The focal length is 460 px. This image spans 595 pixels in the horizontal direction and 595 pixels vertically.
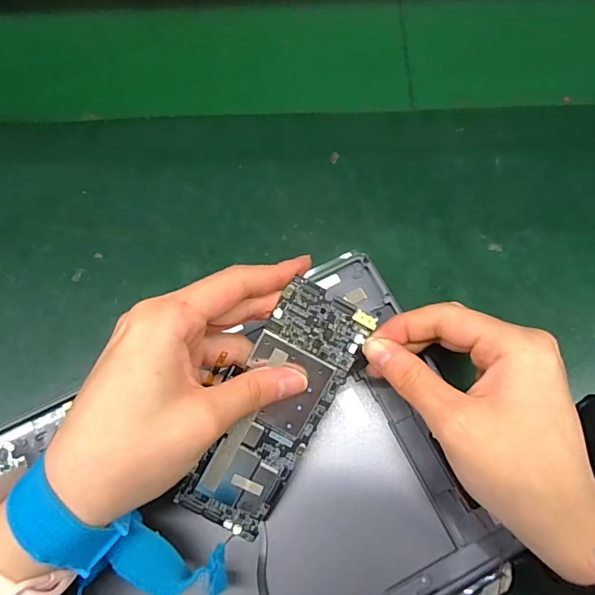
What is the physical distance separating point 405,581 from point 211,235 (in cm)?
22.6

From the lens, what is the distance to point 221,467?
8.58 inches

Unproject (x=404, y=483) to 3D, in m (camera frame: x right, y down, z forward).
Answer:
(0.054, 0.094, 0.230)

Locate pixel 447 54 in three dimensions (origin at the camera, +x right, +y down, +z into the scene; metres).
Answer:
(0.123, -0.200, 0.377)

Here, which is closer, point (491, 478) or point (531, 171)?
point (491, 478)

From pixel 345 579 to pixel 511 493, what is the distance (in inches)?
3.80

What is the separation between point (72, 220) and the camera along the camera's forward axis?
0.316 metres

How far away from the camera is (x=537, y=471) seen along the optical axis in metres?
0.171

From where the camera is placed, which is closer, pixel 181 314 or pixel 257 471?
pixel 181 314

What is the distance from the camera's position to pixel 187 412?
0.565ft

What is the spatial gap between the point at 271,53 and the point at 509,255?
26.4cm

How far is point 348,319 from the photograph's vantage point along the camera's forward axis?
0.699ft

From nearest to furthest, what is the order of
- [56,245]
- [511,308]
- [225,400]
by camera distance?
[225,400] < [511,308] < [56,245]

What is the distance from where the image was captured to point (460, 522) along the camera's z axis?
221 millimetres

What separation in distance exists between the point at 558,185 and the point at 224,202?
230 millimetres

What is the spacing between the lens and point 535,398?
176mm

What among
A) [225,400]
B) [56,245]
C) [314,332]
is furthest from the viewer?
[56,245]

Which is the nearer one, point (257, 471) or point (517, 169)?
point (257, 471)

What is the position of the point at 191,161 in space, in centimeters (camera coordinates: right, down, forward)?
(-7.6, -9.7, 32.7)

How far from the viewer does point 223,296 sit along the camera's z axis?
18.9 cm

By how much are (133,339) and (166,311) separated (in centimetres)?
1.6

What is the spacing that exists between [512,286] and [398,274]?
71mm

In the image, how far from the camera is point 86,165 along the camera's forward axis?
0.328m
